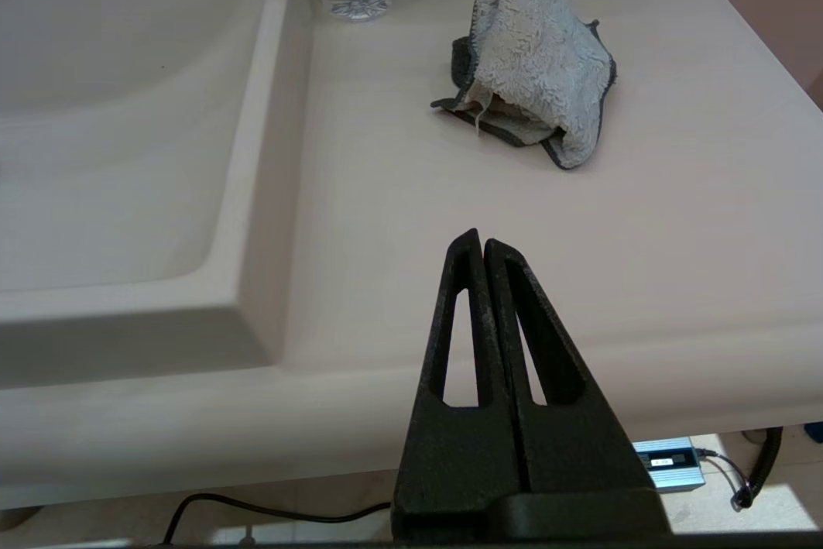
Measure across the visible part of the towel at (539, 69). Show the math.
True size ≈ 9.5 cm
Endpoints: (466, 35), (604, 100)
Apparent size = √((604 - 466)² + (100 - 35)²) = 153 px
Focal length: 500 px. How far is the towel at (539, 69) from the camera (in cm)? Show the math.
Depth = focal length · true size / apparent size = 500 · 9.5 / 153 = 31.0 cm
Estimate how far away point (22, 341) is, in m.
0.203
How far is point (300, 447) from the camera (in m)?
0.231
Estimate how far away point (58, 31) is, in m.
0.392
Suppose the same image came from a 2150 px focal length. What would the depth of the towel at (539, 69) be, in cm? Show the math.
Depth = focal length · true size / apparent size = 2150 · 9.5 / 153 = 133.5 cm
